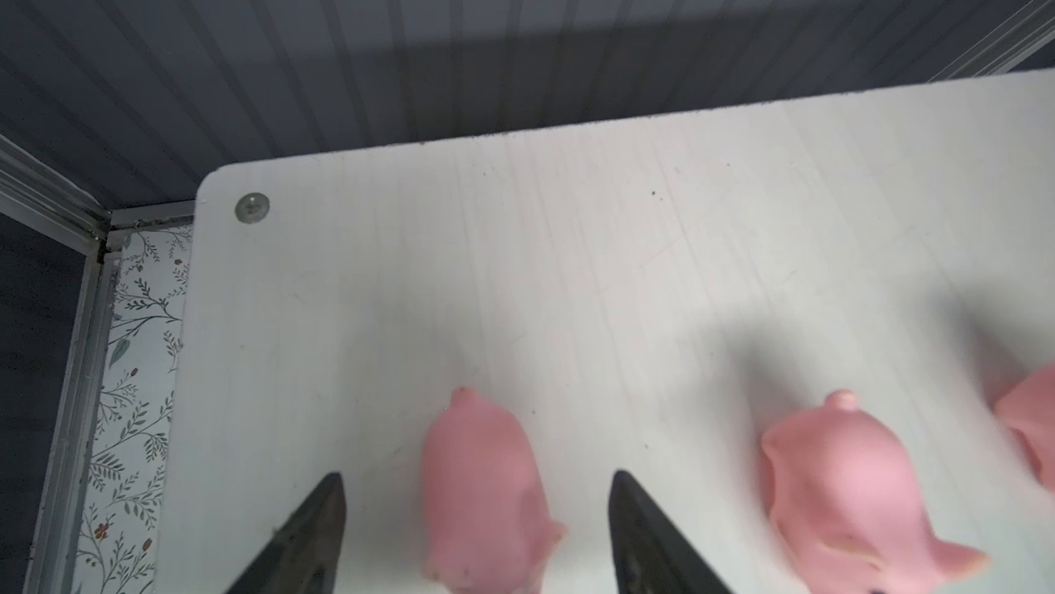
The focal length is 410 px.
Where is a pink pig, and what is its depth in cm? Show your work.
Position in the image: (869, 557)
Edge pixels: (792, 562), (914, 470)
Size in pixels = sqrt((914 - 792)^2 + (562 - 470)^2) = 153 px
Actual size ≈ 3.6 cm
Distance = focal length * actual size / size in pixels = 410 * 3.6 / 153 = 9.6 cm
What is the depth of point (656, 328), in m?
0.14
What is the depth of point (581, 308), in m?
0.14
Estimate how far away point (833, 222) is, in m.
0.15
